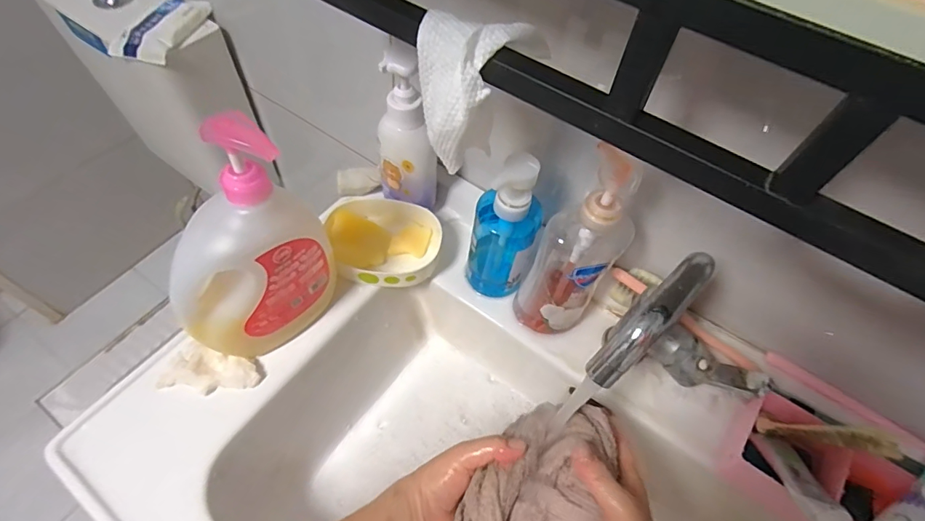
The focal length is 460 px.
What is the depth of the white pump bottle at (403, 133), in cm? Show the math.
Edges: (400, 41), (411, 203)
True span: about 18.0 cm
Span in the image = sqrt((411 - 400)^2 + (203 - 41)^2) = 162 px
Depth = focal length * true span / span in the image = 460 * 18.0 / 162 = 51.1 cm
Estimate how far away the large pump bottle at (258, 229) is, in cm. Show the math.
Edges: (238, 110), (238, 356)
True span: about 22.2 cm
Span in the image = 356 - 110 = 246 px
Depth = focal length * true span / span in the image = 460 * 22.2 / 246 = 41.5 cm
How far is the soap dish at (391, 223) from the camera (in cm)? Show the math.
Edges: (322, 223), (440, 223)
True span: about 14.3 cm
Span in the image = 440 - 322 = 118 px
Depth = focal length * true span / span in the image = 460 * 14.3 / 118 = 55.7 cm
